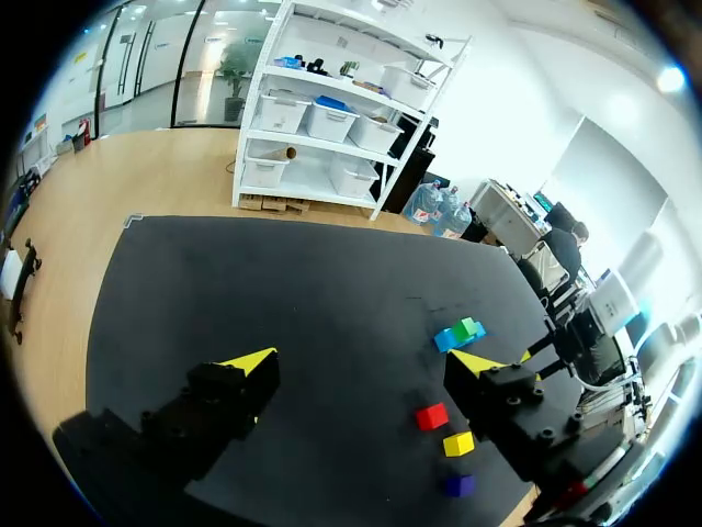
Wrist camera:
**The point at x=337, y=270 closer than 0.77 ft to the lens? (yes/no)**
No.

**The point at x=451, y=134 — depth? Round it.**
About 7 ft.

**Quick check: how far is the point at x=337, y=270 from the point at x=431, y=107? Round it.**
About 5 ft.

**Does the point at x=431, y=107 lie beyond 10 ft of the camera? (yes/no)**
No.

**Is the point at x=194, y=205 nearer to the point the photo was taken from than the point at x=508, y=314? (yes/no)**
No.

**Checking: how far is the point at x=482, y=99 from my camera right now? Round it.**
About 6 ft.

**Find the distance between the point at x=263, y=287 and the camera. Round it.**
About 1 ft.

